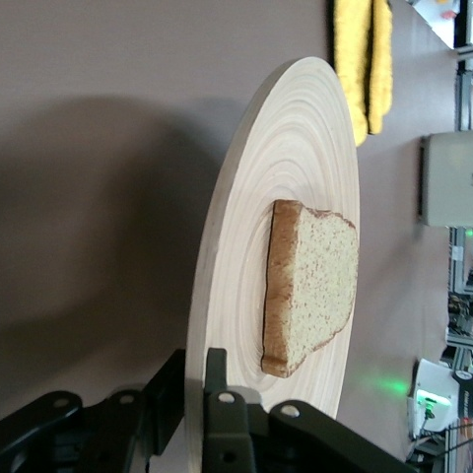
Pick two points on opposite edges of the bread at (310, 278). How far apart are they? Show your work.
Actual size ≈ 9.5 cm
Opposite edges: (305, 358), (316, 210)
Size in pixels = sqrt((316 - 305)^2 + (358 - 210)^2) = 148 px
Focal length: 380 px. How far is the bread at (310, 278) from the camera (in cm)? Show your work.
Distance = focal length * actual size / size in pixels = 380 * 9.5 / 148 = 24.4 cm
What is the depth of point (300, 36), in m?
0.434
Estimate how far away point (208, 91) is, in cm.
31.0
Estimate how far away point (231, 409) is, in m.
0.112
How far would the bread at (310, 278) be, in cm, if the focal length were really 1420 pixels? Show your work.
Distance = focal length * actual size / size in pixels = 1420 * 9.5 / 148 = 91.1 cm
